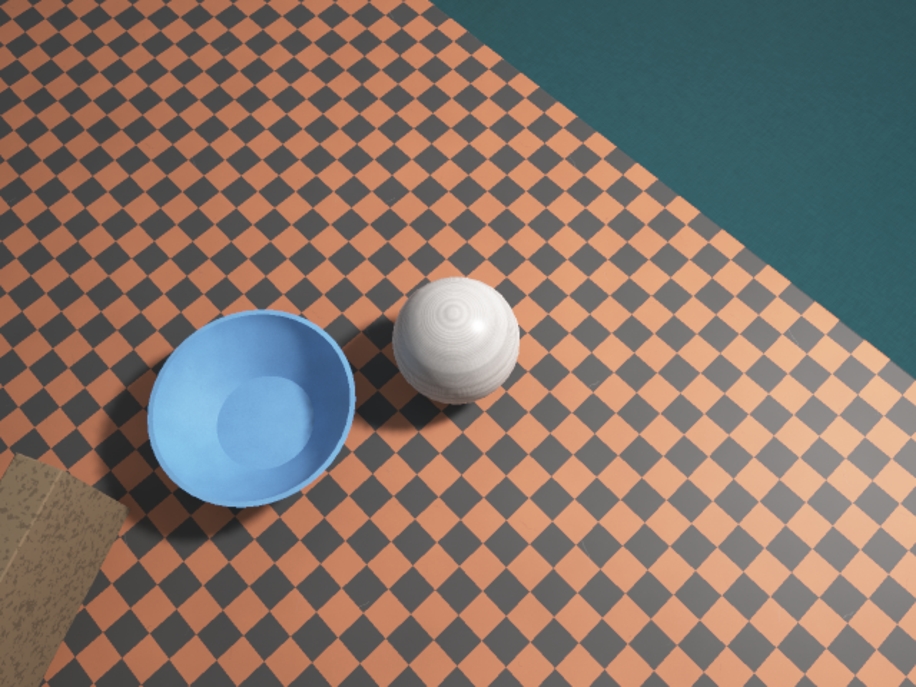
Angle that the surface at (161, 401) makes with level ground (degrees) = 60 deg
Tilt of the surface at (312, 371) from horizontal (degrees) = 46 deg
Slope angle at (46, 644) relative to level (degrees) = 90 deg
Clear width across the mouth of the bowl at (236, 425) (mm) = 101 millimeters
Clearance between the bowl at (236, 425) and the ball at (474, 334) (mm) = 24 millimeters
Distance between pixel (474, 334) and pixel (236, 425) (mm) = 144 millimeters
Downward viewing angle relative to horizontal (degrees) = 66 deg
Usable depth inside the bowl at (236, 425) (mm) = 29 millimeters
